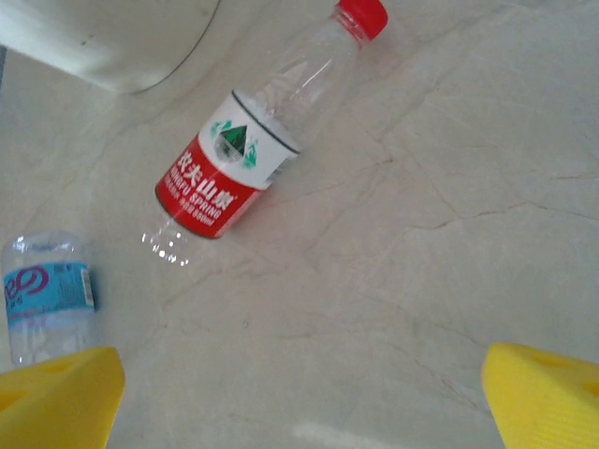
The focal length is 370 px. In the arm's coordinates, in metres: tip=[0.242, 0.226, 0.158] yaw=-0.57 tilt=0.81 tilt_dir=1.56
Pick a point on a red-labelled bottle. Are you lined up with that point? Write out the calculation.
Red-labelled bottle: pixel (239, 159)
Where the gripper would land if lowered vertically: (422, 325)
Error right in the image ≈ -0.094 m
Error up in the image ≈ 0.105 m
Image right, in the arm's axes = (cos(yaw), sin(yaw)) = (cos(-0.57), sin(-0.57)) = (0.842, -0.540)
Image up, in the arm's axes = (-sin(yaw), cos(yaw)) = (0.540, 0.842)
Move = error right × image right + error up × image up = -0.094 × (0.842, -0.540) + 0.105 × (0.540, 0.842) = (-0.022, 0.139) m
Target = tip + move = (0.242, 0.226) + (-0.022, 0.139) = (0.220, 0.365) m
Distance to move = √((-0.022)² + 0.139²) = 0.141 m
Lined up (within 0.02 m)? 0.141 ≥ 0.02, so no
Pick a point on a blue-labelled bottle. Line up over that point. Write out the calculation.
Blue-labelled bottle: pixel (47, 290)
Where the gripper would land if lowered vertically: (422, 325)
Error right in the image ≈ -0.312 m
Error up in the image ≈ 0.028 m
Image right, in the arm's axes = (cos(yaw), sin(yaw)) = (cos(-0.57), sin(-0.57)) = (0.842, -0.540)
Image up, in the arm's axes = (-sin(yaw), cos(yaw)) = (0.540, 0.842)
Move = error right × image right + error up × image up = -0.312 × (0.842, -0.540) + 0.028 × (0.540, 0.842) = (-0.248, 0.192) m
Target = tip + move = (0.242, 0.226) + (-0.248, 0.192) = (-0.006, 0.418) m
Distance to move = √((-0.248)² + 0.192²) = 0.314 m
Lined up already (within 0.02 m)? 0.314 ≥ 0.02, so no
